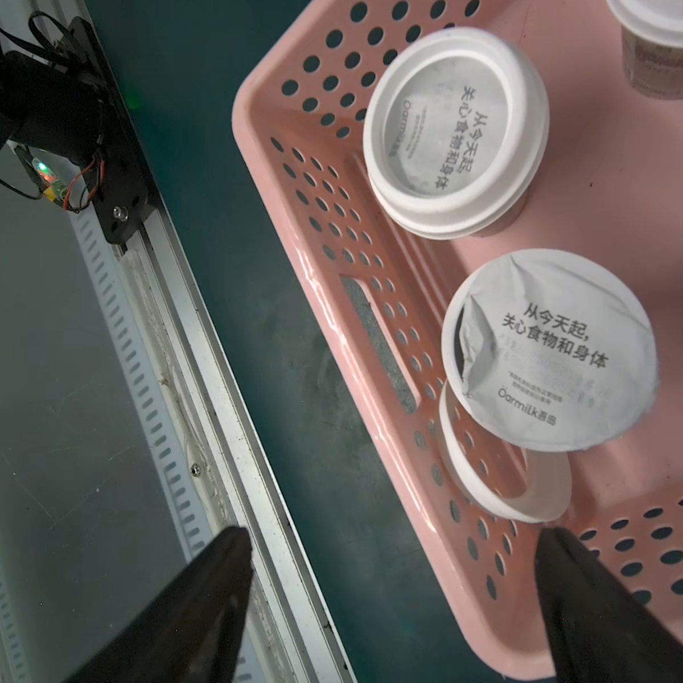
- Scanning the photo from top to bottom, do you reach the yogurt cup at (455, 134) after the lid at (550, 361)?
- No.
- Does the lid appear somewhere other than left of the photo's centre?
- Yes.
